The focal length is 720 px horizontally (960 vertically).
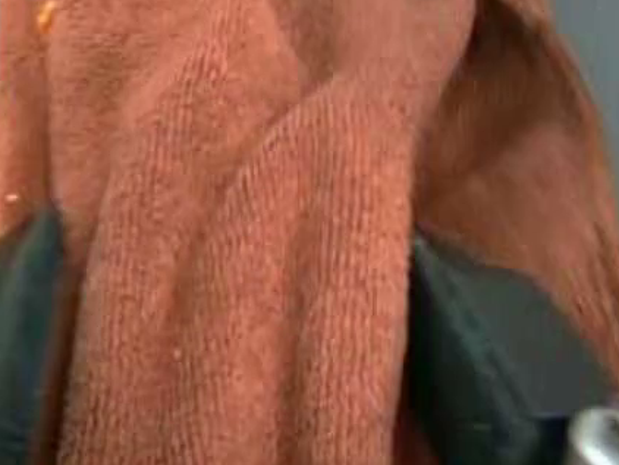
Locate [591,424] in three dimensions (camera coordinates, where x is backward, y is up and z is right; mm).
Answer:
(-83, -15, 29)

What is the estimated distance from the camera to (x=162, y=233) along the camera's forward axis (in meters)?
0.098

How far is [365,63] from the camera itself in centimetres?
12.5

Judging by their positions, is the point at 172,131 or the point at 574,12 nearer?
the point at 172,131

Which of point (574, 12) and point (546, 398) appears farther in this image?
point (574, 12)

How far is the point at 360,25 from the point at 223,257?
0.168ft

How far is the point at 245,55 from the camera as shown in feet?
0.373

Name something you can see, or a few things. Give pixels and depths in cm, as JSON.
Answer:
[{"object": "rust-red soft towel", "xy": [275, 189], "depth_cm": 10.3}]

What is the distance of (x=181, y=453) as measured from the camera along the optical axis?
86mm

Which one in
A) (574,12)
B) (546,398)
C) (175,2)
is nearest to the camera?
(546,398)

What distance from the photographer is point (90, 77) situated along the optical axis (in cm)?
11.5

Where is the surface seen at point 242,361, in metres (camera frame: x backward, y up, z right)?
(-0.092, -0.013, -0.009)

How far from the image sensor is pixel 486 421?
9.0 centimetres

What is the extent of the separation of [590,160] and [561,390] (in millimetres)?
57

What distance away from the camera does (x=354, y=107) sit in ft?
0.370

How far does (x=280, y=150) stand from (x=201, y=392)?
0.031 metres

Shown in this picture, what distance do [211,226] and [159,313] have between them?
0.012m

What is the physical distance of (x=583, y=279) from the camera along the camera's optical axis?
124mm
